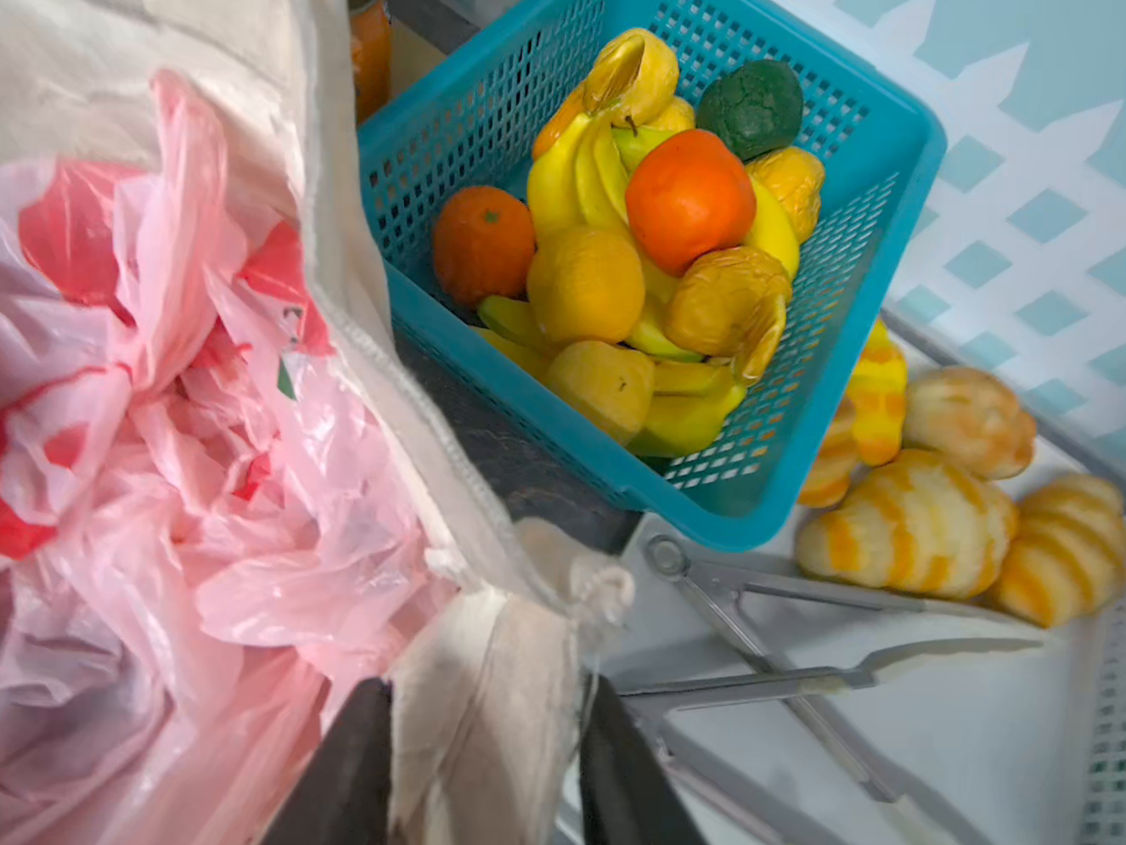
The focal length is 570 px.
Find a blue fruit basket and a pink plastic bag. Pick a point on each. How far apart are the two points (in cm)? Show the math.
Blue fruit basket: pixel (451, 137), depth ~ 34.0 cm
Pink plastic bag: pixel (54, 540), depth ~ 18.3 cm
Difference in the image plane ~ 22.1 cm
Depth difference = 34.0 - 18.3 = 15.7 cm
Straight-line distance = sqrt(difference in the image plane**2 + depth difference**2) = sqrt(22.1**2 + 15.7**2) = 27.1 cm
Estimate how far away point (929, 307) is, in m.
0.47
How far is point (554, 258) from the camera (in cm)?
31.0
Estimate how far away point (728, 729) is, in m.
0.30
